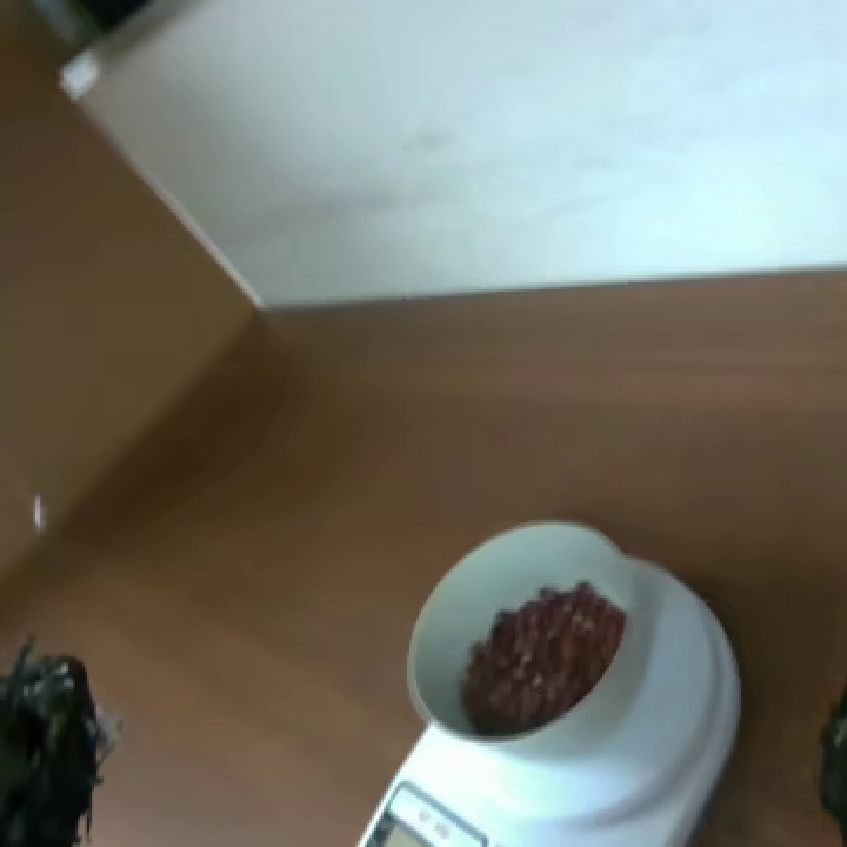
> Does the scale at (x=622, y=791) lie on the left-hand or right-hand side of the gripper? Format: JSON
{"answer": "right"}
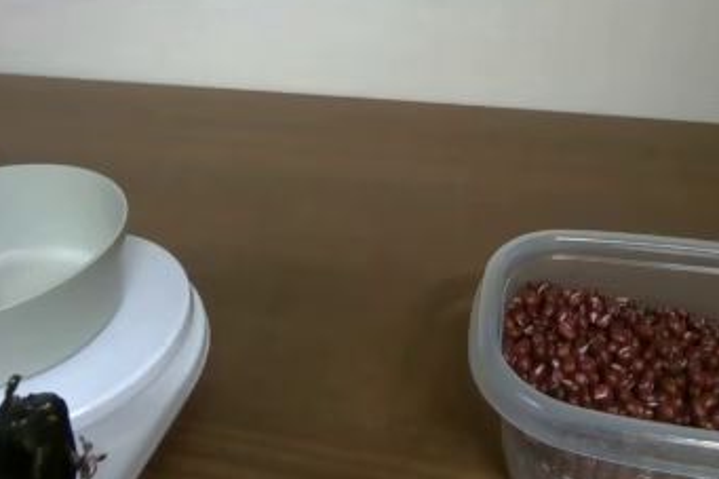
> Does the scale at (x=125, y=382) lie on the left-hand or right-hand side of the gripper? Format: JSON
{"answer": "left"}
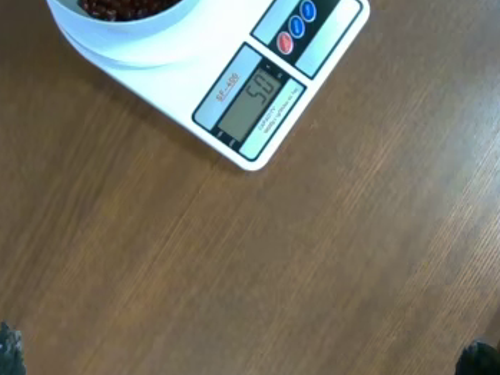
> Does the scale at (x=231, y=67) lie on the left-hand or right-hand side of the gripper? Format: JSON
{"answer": "left"}
